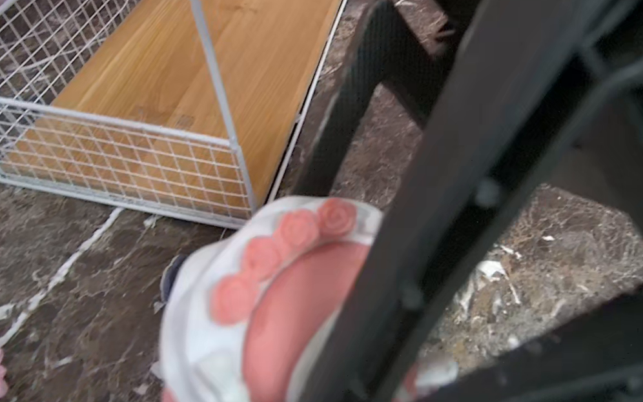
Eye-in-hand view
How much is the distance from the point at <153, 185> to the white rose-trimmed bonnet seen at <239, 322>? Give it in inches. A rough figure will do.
Approx. 11 inches
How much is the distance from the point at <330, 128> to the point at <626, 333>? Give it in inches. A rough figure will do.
Approx. 3 inches
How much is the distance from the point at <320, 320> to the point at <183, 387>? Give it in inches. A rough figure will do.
Approx. 1 inch
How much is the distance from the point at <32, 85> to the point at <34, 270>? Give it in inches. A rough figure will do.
Approx. 7 inches
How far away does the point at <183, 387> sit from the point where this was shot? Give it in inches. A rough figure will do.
Approx. 3 inches
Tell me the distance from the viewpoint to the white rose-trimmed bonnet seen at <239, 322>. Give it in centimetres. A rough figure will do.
Approx. 7 centimetres
